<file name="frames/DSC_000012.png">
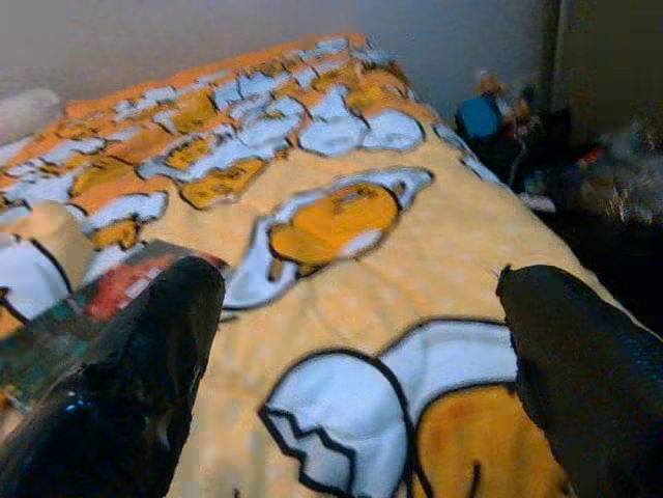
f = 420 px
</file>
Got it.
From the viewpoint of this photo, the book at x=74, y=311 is 0.402 m away.
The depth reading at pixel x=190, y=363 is 0.080 m.
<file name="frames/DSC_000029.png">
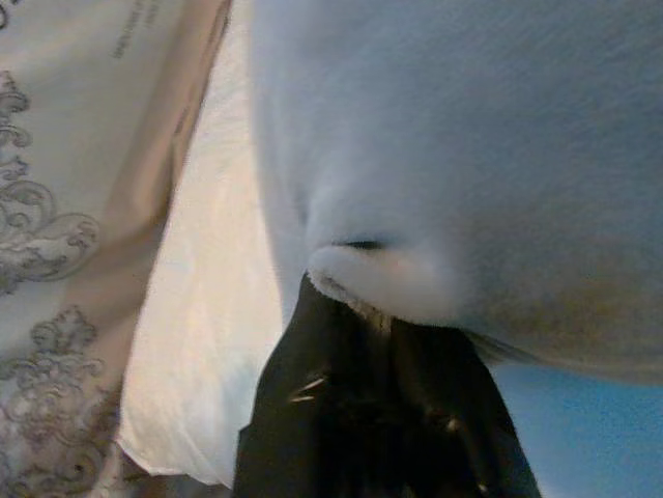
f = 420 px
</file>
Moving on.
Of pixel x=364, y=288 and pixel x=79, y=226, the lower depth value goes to pixel x=364, y=288.
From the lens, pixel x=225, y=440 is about 0.322 m away.
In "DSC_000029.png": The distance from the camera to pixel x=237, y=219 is 0.394 m.
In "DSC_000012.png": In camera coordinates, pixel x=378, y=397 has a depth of 0.280 m.
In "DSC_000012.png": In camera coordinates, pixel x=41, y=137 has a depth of 1.107 m.
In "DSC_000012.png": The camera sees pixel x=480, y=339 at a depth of 0.293 m.
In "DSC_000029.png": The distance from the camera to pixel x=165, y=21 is 0.653 m.
